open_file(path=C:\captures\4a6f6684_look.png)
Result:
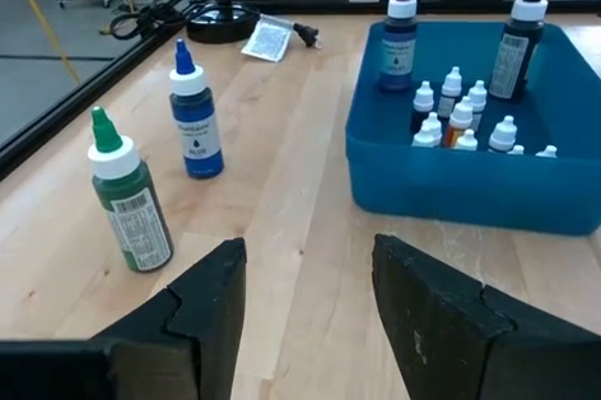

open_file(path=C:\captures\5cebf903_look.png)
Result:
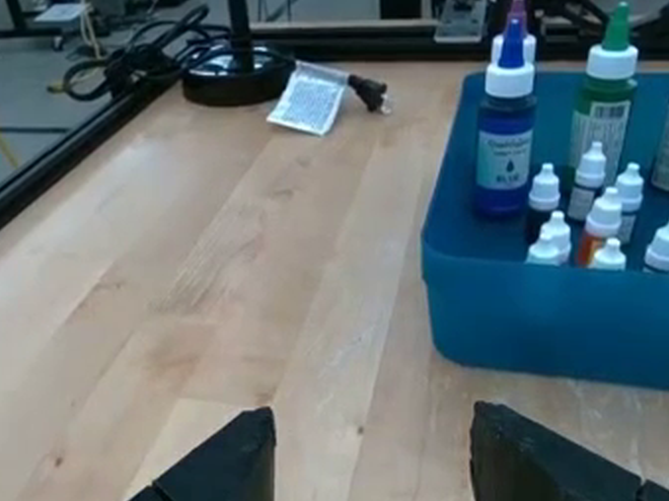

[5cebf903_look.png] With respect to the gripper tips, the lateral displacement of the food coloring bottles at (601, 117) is 173 millimeters to the right.
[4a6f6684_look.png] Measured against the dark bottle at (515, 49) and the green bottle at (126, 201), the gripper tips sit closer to the green bottle.
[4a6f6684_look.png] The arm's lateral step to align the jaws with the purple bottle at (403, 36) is 133 millimeters to the right.
